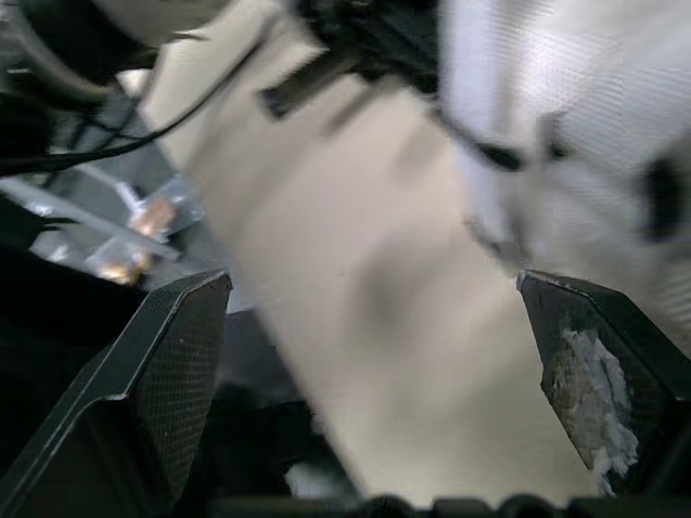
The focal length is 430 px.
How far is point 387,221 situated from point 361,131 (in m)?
0.06

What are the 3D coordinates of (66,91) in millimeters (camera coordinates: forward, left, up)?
(212, 141, 85)

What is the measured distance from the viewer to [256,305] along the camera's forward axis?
22.1cm

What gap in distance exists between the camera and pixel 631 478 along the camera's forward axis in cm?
6.5

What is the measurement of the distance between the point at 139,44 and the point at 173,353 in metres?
0.20

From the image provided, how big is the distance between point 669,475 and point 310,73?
0.542ft

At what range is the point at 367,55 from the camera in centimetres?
17.4

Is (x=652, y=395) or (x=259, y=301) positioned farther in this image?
(x=259, y=301)

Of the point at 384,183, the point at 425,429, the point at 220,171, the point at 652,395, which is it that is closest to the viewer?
the point at 652,395

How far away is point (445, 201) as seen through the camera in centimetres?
17.8

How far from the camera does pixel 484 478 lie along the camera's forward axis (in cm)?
13.2

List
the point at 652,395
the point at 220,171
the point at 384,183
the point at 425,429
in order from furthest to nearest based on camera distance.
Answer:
the point at 220,171 > the point at 384,183 > the point at 425,429 > the point at 652,395

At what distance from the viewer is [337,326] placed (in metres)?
0.19

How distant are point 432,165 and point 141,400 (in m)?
0.16

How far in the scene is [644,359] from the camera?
2.44 inches

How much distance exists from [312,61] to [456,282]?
0.11 meters

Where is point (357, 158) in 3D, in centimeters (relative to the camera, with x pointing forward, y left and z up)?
(21.9, -0.6, 5.2)

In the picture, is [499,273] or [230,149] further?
[230,149]

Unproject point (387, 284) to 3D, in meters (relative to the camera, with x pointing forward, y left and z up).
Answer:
(0.179, -0.018, -0.011)

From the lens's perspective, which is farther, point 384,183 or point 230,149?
point 230,149

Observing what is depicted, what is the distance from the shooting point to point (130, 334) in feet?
0.22

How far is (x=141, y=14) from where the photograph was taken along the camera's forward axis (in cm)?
19.5

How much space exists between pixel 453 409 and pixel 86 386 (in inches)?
4.65
